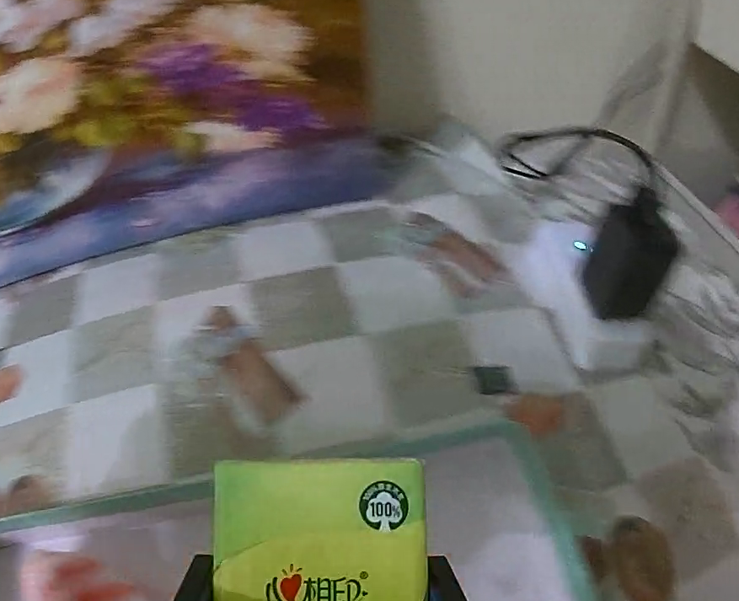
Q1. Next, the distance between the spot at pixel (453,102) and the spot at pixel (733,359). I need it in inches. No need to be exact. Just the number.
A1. 14

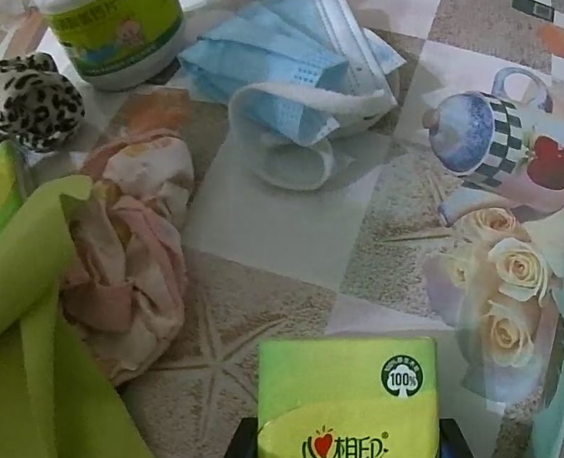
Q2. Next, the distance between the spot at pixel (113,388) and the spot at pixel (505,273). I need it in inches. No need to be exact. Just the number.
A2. 5

